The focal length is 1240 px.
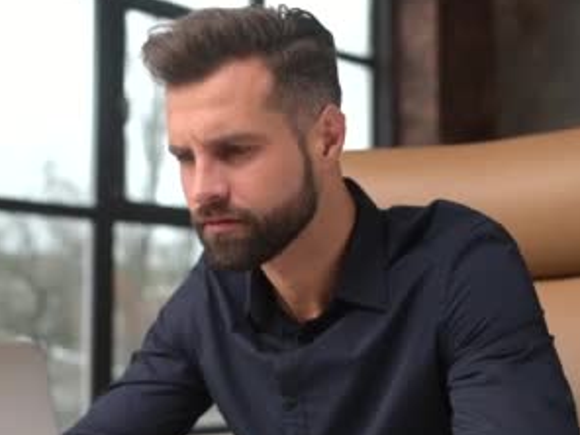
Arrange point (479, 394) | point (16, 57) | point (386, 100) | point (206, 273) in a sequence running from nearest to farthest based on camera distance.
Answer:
point (479, 394) < point (206, 273) < point (16, 57) < point (386, 100)

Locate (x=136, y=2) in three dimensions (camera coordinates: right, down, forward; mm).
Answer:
(-523, -730, 4212)

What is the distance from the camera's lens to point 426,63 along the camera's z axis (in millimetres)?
5457

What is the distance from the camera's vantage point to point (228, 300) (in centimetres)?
148

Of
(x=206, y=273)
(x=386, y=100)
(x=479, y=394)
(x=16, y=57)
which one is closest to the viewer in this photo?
(x=479, y=394)

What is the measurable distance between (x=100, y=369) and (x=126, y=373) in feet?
7.87

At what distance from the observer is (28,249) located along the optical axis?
12.3 feet

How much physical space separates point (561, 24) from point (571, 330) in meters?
4.22

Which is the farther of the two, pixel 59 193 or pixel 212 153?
pixel 59 193

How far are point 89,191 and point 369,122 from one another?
1.86m

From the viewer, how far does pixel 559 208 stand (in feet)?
5.46

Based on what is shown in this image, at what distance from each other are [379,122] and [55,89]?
200cm

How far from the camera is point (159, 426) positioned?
1.53 metres

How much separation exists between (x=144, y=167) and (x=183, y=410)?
8.75ft

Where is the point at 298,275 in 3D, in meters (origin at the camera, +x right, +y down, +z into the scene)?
(0.01, 0.07, 1.40)

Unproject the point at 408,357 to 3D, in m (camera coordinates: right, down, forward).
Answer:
(0.12, 0.15, 1.32)

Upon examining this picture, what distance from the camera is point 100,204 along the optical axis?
400 cm

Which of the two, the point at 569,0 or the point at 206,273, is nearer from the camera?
the point at 206,273

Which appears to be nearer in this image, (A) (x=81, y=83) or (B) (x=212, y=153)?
(B) (x=212, y=153)

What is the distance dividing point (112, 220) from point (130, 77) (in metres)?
0.49

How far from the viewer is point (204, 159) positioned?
4.27 feet

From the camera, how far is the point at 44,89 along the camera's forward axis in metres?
3.81

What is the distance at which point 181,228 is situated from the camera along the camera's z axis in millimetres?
4317
